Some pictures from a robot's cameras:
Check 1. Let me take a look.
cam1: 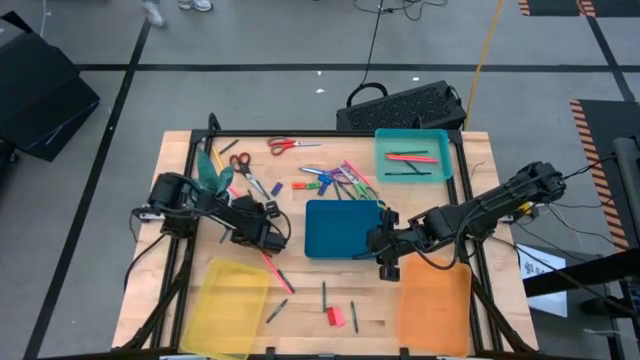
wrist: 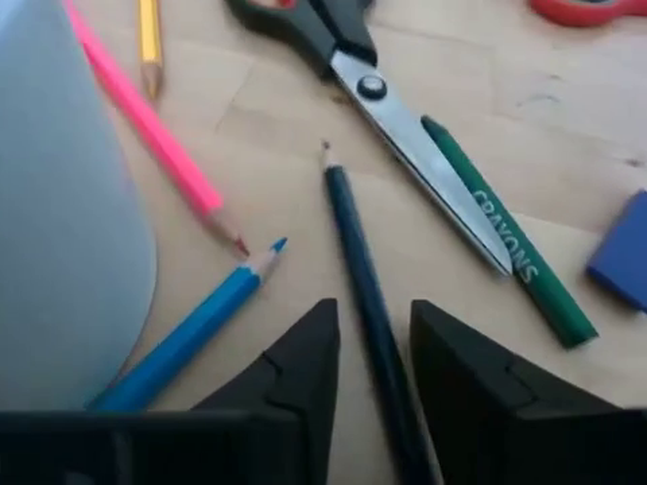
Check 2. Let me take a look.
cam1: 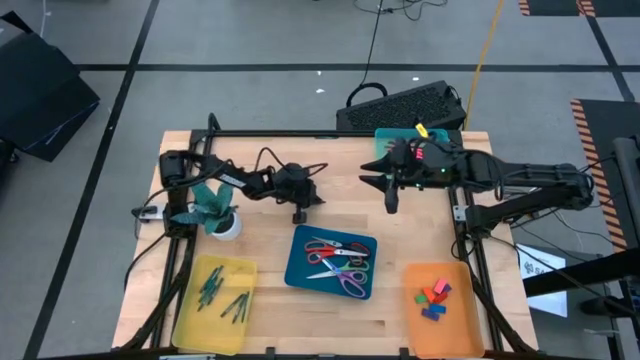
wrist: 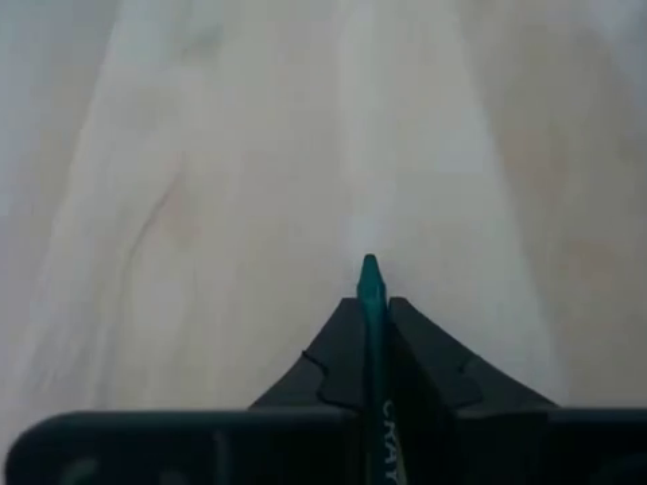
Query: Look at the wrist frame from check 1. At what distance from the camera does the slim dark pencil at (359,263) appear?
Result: Approximately 4.7 in.
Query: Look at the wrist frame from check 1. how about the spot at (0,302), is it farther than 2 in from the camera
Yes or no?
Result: Yes.
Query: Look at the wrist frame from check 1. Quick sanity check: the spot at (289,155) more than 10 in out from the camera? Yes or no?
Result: No.
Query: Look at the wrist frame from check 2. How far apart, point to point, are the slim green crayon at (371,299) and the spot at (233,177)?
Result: I get 2.7 in.
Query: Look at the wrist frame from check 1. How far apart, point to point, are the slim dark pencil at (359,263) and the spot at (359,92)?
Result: Looks like 2.7 in.
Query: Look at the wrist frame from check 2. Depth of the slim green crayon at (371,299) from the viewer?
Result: Approximately 4.0 in.
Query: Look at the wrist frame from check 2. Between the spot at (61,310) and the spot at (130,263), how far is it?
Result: Somewhere around 0.9 in.
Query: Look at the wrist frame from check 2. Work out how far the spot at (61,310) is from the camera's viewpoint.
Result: 5.0 in from the camera.
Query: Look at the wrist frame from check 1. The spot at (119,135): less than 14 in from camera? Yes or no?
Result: Yes.
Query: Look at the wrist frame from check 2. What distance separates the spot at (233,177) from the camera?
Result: Its depth is about 5.7 in.
